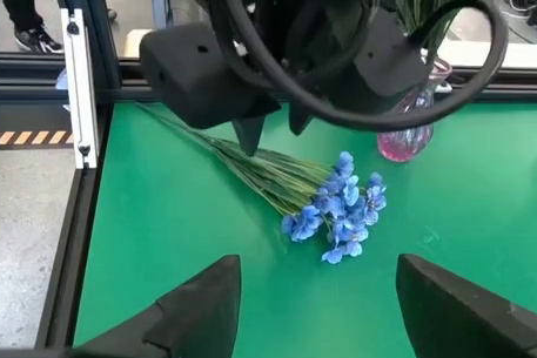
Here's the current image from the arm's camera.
tool tip to the blue flower sprig near (347, 205) along axis (centimetres) = 20.7
